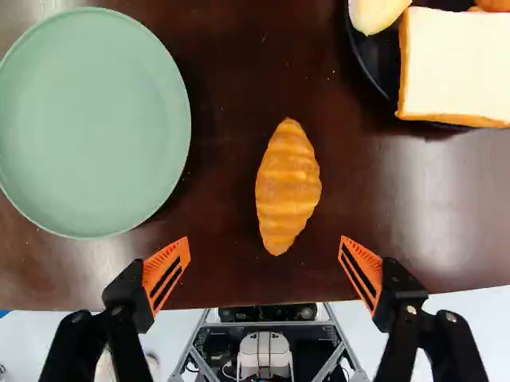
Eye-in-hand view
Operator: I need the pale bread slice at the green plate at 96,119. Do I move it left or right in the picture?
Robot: left
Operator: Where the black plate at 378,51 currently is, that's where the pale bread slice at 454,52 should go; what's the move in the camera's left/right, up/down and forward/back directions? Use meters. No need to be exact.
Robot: left 0.06 meters, up 0.02 meters, forward 0.03 meters
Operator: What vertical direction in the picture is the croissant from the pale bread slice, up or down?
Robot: down
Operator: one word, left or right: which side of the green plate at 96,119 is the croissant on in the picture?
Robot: right
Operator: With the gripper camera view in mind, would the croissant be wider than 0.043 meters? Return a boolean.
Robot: true
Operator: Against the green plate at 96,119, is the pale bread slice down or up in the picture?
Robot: up
